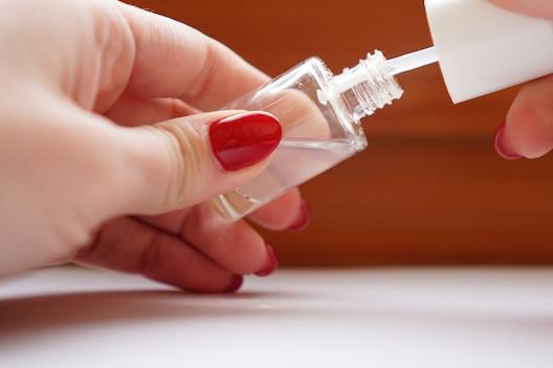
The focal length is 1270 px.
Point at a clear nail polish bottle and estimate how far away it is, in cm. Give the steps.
Pixel: (312, 124)
Edge pixels: (220, 212), (381, 55)
Span in pixels = √((381 - 220)² + (212 - 55)²) = 225 px
Real span ≈ 5.0 cm
Depth = focal length · real span / span in pixels = 1270 · 5.0 / 225 = 28.2 cm
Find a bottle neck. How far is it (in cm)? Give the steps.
Pixel: (365, 87)
Edge pixels: (323, 101), (393, 76)
Span in pixels = √((393 - 323)² + (101 - 76)²) = 74 px
Real span ≈ 1.6 cm
Depth = focal length · real span / span in pixels = 1270 · 1.6 / 74 = 27.5 cm
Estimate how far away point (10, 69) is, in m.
0.227
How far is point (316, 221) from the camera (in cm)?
38.4
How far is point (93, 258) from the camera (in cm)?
32.2
